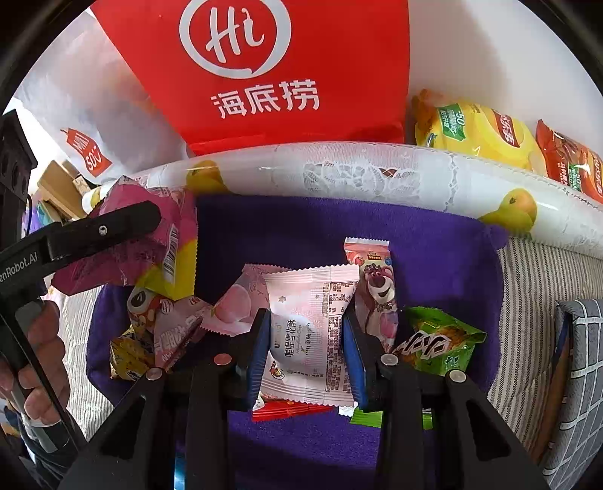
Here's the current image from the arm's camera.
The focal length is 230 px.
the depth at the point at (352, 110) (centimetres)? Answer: 14.4 cm
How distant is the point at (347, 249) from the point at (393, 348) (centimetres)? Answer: 7.2 cm
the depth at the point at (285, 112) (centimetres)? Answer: 15.9 cm
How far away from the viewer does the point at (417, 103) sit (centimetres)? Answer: 18.9 cm
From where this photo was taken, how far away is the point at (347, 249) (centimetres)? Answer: 15.4 cm
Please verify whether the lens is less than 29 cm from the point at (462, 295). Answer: Yep
